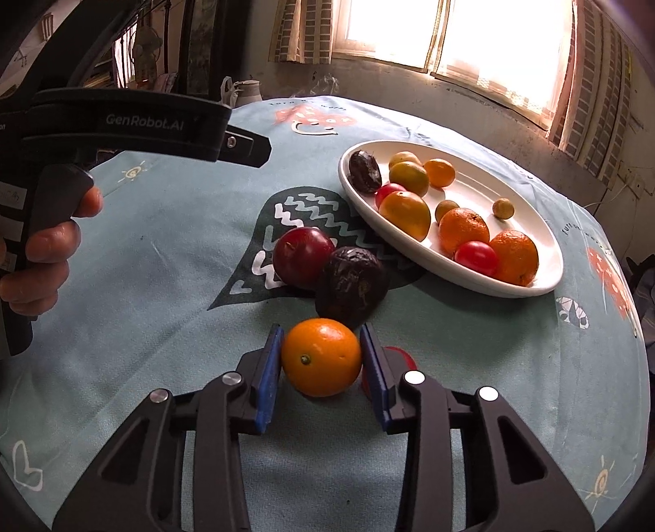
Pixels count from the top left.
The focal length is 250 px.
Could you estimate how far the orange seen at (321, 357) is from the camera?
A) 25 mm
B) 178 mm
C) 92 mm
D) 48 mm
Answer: C
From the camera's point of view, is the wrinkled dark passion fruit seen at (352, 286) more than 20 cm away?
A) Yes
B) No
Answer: B
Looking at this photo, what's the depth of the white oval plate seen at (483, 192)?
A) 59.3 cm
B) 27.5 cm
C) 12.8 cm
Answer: B
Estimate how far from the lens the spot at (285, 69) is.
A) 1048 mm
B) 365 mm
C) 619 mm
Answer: A
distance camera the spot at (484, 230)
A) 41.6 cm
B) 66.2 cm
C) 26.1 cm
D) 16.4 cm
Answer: D
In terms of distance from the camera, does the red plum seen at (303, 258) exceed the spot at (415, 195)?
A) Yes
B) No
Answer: B
